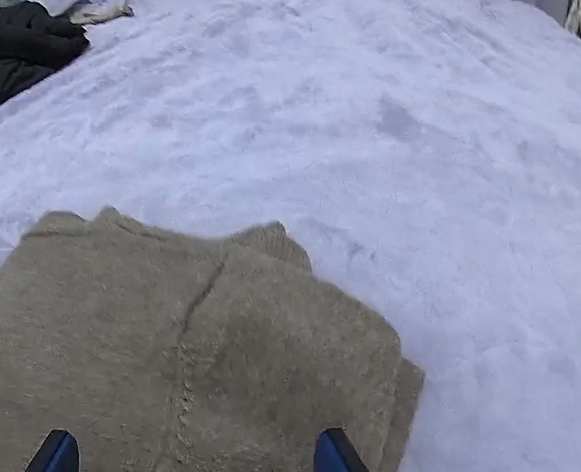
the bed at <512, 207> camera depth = 243 millimeters
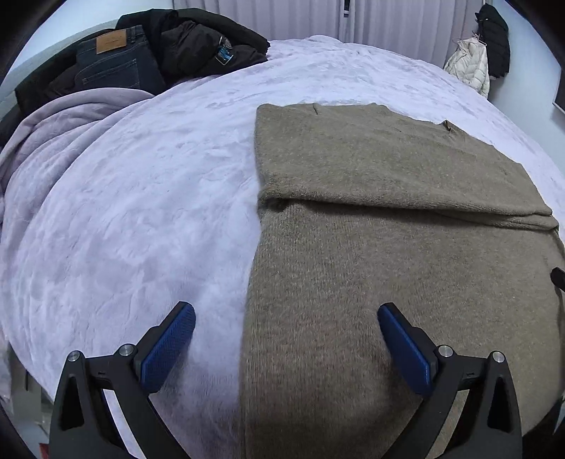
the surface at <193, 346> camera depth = 94 millimeters
